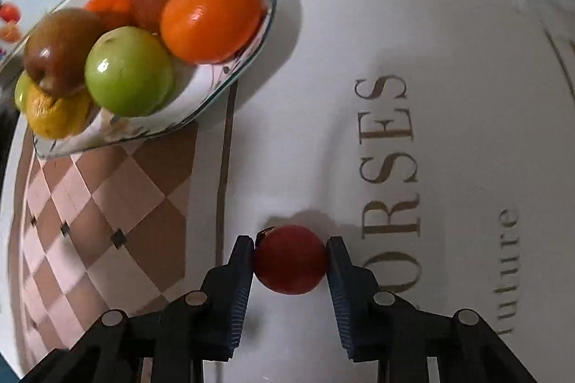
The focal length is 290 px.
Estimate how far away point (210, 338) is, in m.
0.066
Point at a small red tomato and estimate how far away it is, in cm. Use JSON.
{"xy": [291, 260], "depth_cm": 11.1}
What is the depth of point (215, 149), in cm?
16.1
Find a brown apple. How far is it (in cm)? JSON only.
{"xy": [61, 50], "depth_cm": 11.9}
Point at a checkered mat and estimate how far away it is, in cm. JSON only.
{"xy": [107, 191], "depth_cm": 18.1}
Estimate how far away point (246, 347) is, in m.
0.127
